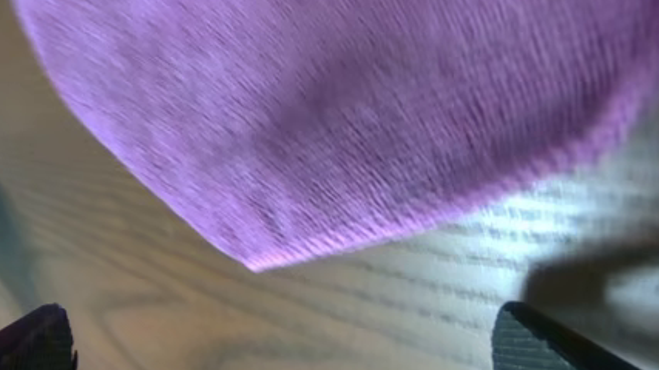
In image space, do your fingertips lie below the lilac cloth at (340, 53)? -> Yes.
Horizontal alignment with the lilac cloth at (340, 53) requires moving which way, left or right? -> Looks like right.
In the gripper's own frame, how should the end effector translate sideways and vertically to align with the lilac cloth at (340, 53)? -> Move the gripper 0.5 inches to the right and 2.0 inches up.
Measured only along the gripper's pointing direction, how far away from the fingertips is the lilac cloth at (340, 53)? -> 0.9 inches more.
